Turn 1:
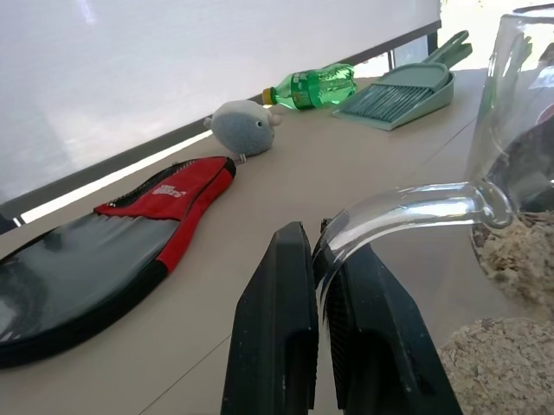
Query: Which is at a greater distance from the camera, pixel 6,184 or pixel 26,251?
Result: pixel 6,184
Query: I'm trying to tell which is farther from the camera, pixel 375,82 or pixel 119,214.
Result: pixel 375,82
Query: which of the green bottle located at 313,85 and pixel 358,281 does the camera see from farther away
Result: green bottle located at 313,85
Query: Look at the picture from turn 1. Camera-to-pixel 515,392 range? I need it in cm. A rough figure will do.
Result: 12
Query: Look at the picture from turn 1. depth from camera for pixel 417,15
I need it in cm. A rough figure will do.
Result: 125
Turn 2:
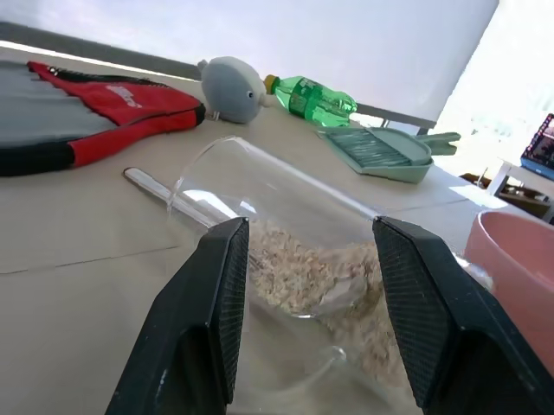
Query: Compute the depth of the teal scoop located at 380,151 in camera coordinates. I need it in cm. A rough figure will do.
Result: 48
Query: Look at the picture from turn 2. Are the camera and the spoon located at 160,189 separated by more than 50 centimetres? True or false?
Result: false
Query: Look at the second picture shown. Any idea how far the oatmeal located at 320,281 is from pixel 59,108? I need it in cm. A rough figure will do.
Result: 23
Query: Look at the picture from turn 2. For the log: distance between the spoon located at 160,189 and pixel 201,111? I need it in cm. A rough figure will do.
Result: 15
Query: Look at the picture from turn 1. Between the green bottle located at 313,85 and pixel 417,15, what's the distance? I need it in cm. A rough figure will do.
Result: 99
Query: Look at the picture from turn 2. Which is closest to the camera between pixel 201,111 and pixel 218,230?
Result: pixel 218,230
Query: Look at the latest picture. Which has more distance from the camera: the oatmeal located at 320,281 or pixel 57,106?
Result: pixel 57,106
